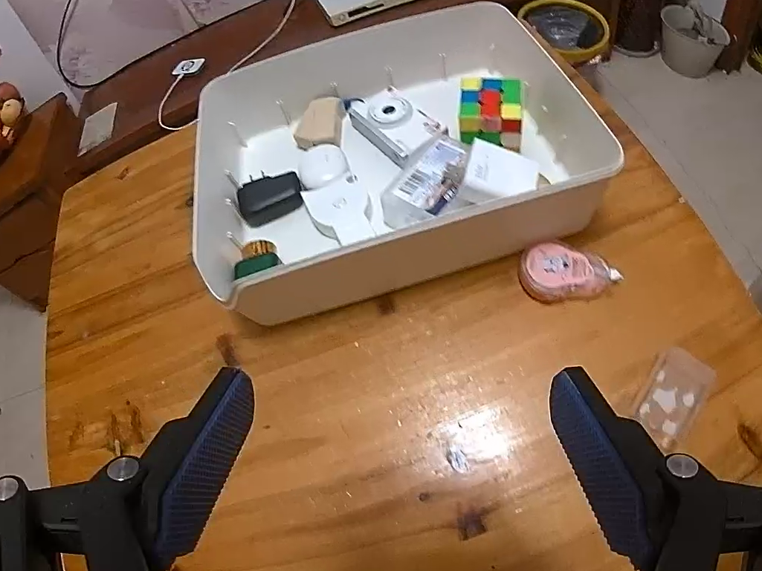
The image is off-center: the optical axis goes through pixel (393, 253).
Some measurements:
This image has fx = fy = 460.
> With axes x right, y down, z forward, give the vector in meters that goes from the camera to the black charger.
-0.112, -0.048, 0.387
